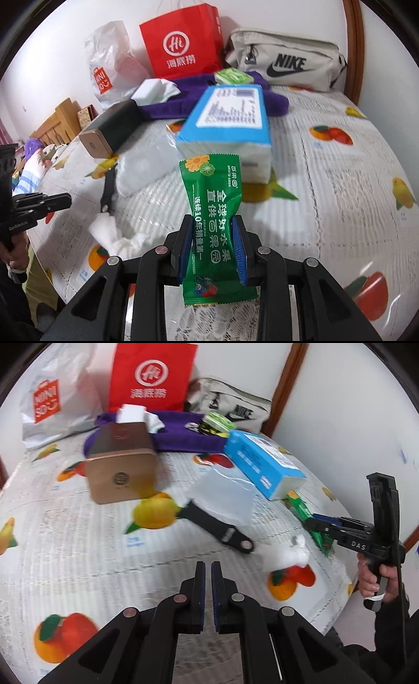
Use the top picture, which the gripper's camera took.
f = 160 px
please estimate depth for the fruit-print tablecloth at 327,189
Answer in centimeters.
Depth: 14.4 cm.
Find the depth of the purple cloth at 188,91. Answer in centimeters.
Approximately 39.7 cm.
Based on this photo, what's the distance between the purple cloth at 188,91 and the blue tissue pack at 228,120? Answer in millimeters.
The distance is about 317 mm.
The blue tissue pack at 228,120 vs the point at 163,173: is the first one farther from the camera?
no
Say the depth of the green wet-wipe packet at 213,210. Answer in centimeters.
Around 12.0 cm.
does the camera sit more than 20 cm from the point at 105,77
yes
